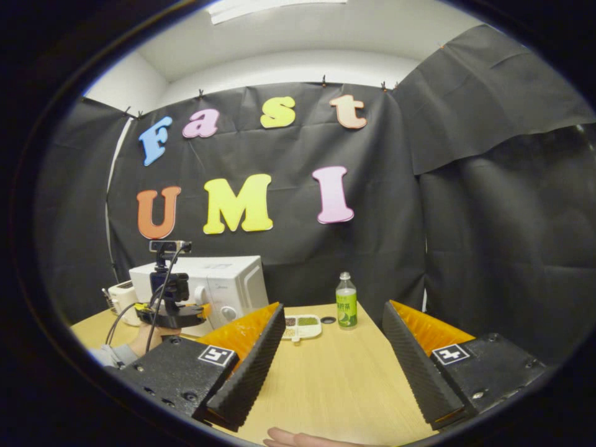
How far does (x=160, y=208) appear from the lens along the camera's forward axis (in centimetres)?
90.5

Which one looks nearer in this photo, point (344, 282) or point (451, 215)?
point (344, 282)

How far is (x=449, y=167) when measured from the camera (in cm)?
61.5

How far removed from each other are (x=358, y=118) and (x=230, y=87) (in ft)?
3.011

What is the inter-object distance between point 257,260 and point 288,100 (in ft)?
3.309

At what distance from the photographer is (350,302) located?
1.710ft

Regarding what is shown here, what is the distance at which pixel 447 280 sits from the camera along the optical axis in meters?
0.643

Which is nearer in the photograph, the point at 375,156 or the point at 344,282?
the point at 344,282

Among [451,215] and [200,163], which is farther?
[200,163]

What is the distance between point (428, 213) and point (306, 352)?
0.828 m

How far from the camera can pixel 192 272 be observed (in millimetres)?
507

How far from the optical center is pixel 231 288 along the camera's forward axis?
46.6cm

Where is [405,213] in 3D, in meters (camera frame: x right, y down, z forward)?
(0.511, -0.058, 0.853)

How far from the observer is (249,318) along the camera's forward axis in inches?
4.62

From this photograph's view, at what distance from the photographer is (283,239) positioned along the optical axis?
2.981 feet

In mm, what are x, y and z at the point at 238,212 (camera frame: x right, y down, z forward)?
(-294, -63, 945)

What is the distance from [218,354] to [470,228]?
31.70 inches

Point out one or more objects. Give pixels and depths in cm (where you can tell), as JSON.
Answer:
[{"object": "wooden table", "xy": [337, 379]}, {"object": "green-labelled bottle", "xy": [346, 302], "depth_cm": 52.2}]
